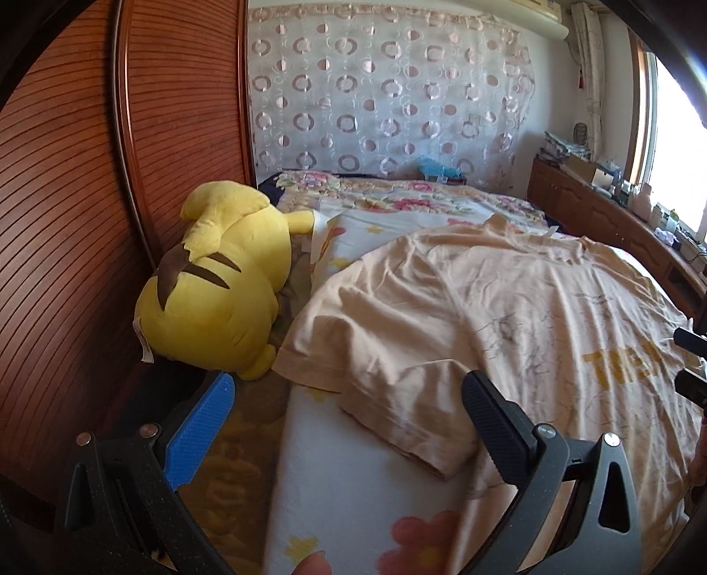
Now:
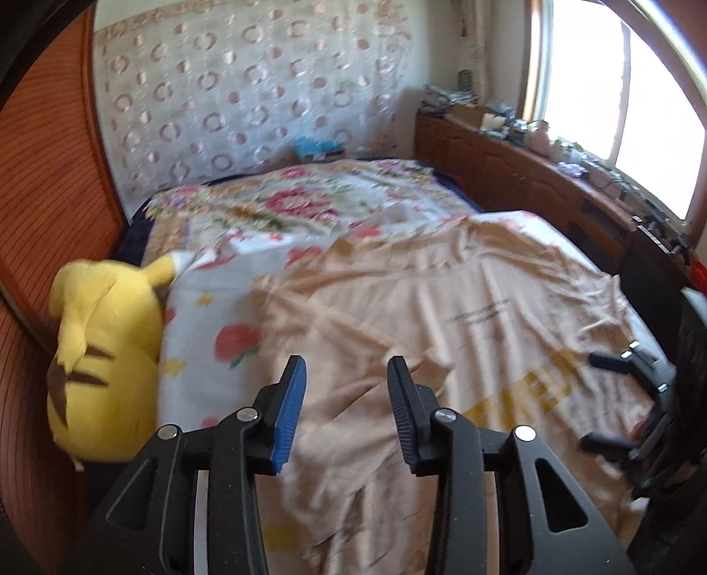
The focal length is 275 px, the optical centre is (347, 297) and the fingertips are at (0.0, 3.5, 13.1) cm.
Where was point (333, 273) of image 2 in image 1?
[491, 237]
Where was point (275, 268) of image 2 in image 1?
[437, 226]
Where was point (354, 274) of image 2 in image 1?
[503, 244]
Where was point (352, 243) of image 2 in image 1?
[504, 220]
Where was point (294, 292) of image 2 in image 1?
[455, 243]
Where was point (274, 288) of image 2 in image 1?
[438, 236]
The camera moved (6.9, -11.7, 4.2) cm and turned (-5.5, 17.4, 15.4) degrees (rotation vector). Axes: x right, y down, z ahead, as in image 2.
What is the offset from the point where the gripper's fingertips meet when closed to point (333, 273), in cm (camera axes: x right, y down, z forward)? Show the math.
Match in image 1: (491, 237)
Lens distortion: too large to triangulate
Depth ~ 30.1 cm
Right of the camera = (x - centre x) * depth / focal length = (333 - 347) * 30.1 / 275 = -1.5 cm
Down from the camera = (y - centre y) * depth / focal length = (273 - 297) * 30.1 / 275 = -2.6 cm
From the fingertips = (right, down, depth) - fingertips = (-1.5, -2.6, 30.1) - (0.0, 3.5, 13.1) = (-1.5, -6.1, 17.0) cm
Between the fingers? no
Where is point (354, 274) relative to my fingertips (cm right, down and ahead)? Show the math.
Match in image 1: (503, 244)
Lens distortion: too large to triangulate
Depth ~ 31.2 cm
Right of the camera = (x - centre x) * depth / focal length = (354 - 347) * 31.2 / 275 = 0.8 cm
Down from the camera = (y - centre y) * depth / focal length = (274 - 297) * 31.2 / 275 = -2.6 cm
From the fingertips = (right, down, depth) - fingertips = (0.8, -2.6, 31.2) - (0.0, 3.5, 13.1) = (0.8, -6.1, 18.1) cm
Between the fingers? no
